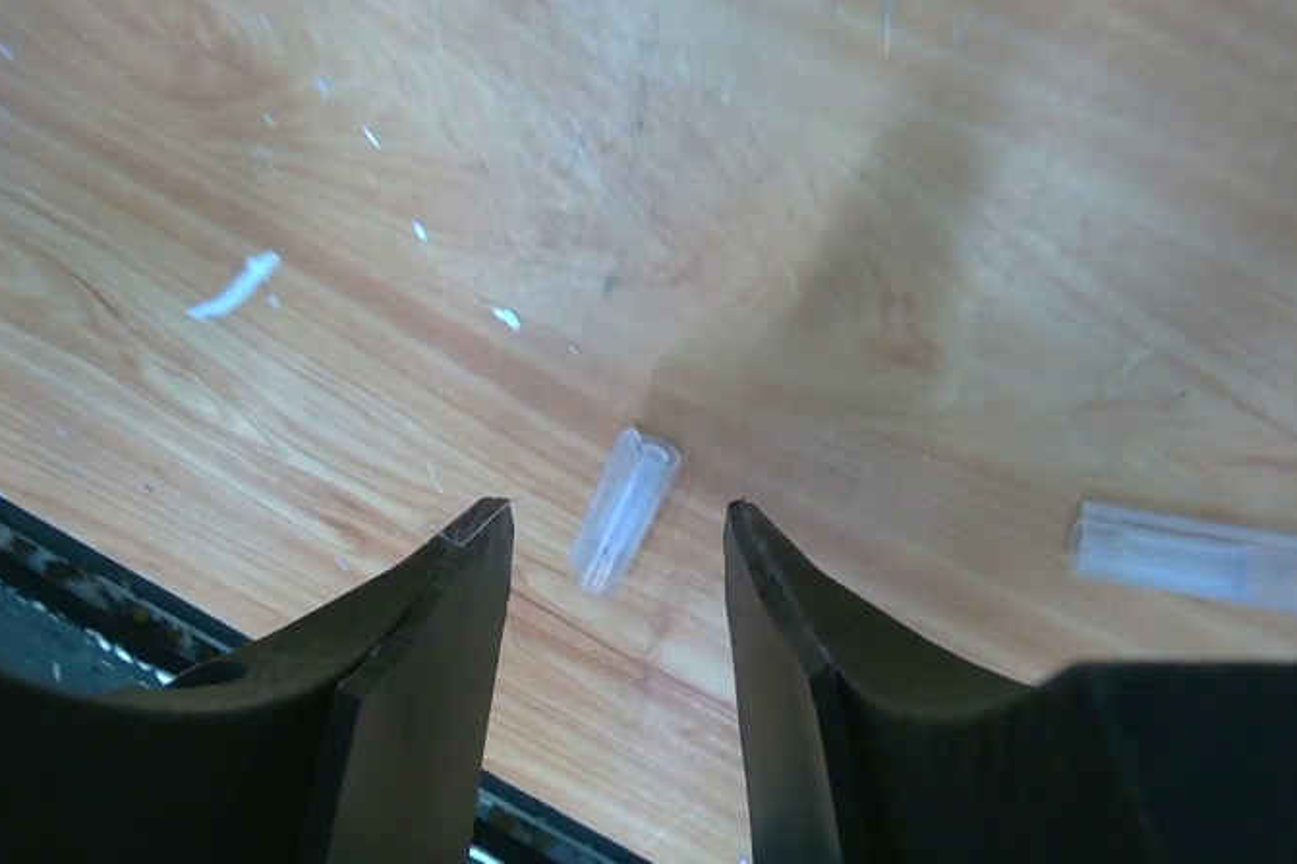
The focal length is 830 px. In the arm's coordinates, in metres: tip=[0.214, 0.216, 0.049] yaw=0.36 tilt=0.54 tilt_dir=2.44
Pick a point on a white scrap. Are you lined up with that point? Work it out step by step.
White scrap: at (258, 265)
Spot straight below the gripper: (672, 436)
Gap right in the image: about -0.100 m
Gap up in the image: about 0.032 m
Image right, in the arm's axes = (cos(yaw), sin(yaw)) = (cos(0.36), sin(0.36)) = (0.936, 0.352)
Image up, in the arm's axes = (-sin(yaw), cos(yaw)) = (-0.352, 0.936)
Move = gap right * image right + gap up * image up = -0.100 * (0.936, 0.352) + 0.032 * (-0.352, 0.936) = (-0.105, -0.005) m
Target = tip + move = (0.214, 0.216) + (-0.105, -0.005) = (0.109, 0.211) m
Distance to move = sqrt((-0.105)^2 + (-0.005)^2) = 0.105 m
Lined up (within 0.02 m)? 0.105 >= 0.02, so no
